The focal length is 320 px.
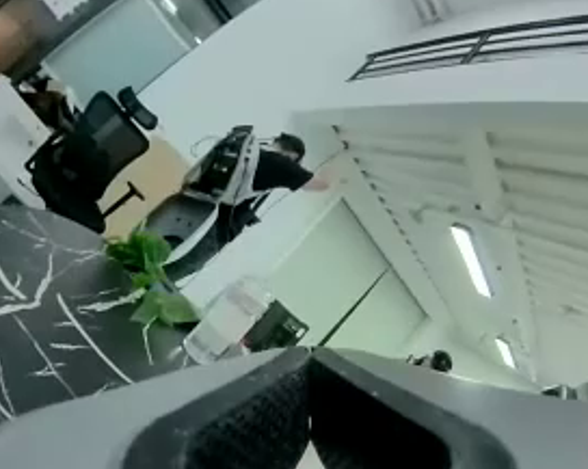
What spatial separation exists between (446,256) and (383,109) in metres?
2.39

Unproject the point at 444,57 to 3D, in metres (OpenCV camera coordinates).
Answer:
(1.417, -1.641, 2.601)

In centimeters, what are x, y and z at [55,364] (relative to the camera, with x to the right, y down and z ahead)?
(-22.9, 13.1, 27.2)

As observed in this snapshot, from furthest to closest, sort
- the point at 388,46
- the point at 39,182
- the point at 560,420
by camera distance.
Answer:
the point at 388,46 > the point at 39,182 > the point at 560,420

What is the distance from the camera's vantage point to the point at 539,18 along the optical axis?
2153mm

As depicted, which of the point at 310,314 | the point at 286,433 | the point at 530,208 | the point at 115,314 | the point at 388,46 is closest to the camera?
the point at 286,433

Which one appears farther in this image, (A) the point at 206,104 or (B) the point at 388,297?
(B) the point at 388,297

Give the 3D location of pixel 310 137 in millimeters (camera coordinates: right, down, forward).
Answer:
(184, -1118, 3625)

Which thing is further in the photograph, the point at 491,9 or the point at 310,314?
the point at 310,314

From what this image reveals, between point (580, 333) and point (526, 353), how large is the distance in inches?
52.68

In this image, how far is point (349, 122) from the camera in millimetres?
2881

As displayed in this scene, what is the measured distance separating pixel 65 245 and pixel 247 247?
10.349 feet

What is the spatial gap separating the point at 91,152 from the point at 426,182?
9.651 feet

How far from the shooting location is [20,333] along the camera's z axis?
259 mm

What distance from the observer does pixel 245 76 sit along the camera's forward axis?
3.09 meters

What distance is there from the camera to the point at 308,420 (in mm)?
107

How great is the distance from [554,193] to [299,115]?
2558 millimetres

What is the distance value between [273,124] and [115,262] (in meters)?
3.01

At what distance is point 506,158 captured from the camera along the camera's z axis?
2.13 metres

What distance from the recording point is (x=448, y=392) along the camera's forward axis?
7.7 cm

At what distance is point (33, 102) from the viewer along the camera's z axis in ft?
6.85

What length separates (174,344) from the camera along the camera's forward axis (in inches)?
21.81
